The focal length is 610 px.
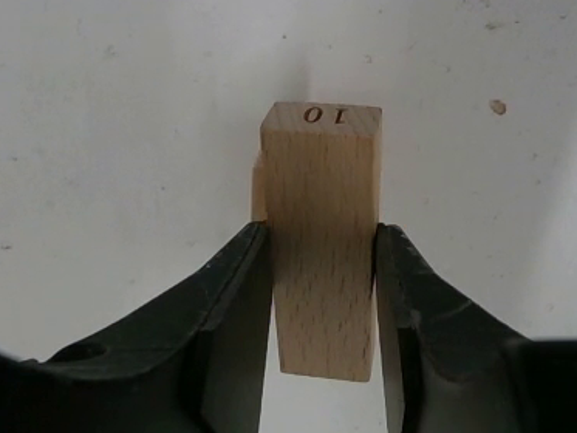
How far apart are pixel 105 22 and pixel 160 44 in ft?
0.051

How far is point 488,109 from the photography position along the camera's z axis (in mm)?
168

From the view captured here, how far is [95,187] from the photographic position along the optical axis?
20.2cm

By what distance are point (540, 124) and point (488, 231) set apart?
4.1 centimetres

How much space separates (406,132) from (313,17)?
44mm

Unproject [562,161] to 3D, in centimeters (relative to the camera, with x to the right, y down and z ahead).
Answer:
(8.3, -1.6, 17.5)

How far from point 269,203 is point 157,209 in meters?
0.080

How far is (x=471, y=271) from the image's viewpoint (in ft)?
0.671

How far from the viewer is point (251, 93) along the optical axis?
175 mm

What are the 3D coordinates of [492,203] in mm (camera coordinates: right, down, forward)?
(65, -4, 187)

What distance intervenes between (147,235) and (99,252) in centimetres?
2.0

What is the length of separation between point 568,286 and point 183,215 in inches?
5.27

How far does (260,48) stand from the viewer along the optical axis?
167 mm

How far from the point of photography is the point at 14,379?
0.042m

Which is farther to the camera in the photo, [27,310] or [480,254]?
[27,310]

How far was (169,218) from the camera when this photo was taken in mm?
206

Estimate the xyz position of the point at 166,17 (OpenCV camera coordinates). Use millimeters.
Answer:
(-33, -54, 165)

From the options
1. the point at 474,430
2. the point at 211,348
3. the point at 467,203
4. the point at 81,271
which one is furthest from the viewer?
the point at 81,271

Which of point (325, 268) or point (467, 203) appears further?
point (467, 203)

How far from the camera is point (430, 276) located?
104 mm

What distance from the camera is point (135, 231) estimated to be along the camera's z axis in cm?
21.1

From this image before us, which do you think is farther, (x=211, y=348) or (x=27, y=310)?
(x=27, y=310)

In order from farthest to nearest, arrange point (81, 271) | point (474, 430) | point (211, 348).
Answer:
point (81, 271) → point (211, 348) → point (474, 430)
